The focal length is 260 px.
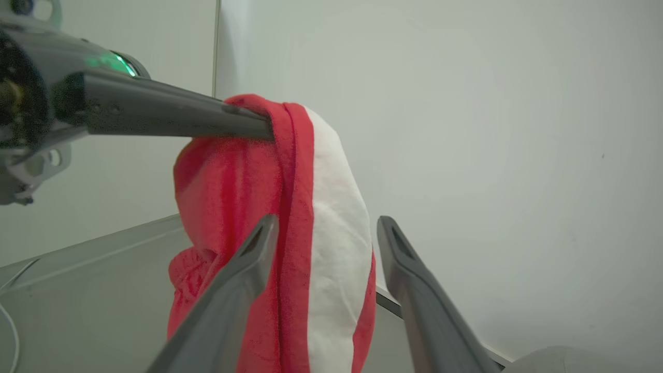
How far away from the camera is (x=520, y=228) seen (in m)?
0.544

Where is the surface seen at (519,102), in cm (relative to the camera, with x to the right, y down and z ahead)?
(38.6, -21.1, 49.6)

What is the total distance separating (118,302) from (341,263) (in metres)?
0.633

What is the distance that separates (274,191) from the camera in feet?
0.385

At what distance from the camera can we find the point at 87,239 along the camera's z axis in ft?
2.057

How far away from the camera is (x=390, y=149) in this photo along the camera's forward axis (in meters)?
0.682

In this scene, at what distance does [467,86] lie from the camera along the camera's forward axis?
21.45 inches

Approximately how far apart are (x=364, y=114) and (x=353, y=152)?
11.1 centimetres

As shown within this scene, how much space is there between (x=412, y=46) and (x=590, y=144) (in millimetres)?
419

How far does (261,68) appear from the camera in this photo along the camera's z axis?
35.04 inches

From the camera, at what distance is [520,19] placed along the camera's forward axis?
46.3 centimetres

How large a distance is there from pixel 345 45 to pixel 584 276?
783 mm

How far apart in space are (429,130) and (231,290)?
0.640 m

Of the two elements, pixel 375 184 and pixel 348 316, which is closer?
pixel 348 316

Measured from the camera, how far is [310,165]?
11.5 centimetres

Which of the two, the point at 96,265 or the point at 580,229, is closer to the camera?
the point at 580,229

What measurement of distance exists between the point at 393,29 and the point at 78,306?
929 mm

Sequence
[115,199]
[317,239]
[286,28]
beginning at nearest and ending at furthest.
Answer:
[317,239]
[115,199]
[286,28]

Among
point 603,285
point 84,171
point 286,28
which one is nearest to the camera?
point 603,285

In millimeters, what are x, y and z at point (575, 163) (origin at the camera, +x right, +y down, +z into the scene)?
(474, -83, 463)

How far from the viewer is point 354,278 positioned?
0.396 feet

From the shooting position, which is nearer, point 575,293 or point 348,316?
point 348,316

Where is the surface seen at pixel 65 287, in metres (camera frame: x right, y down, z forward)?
(-0.575, 0.177, 0.527)
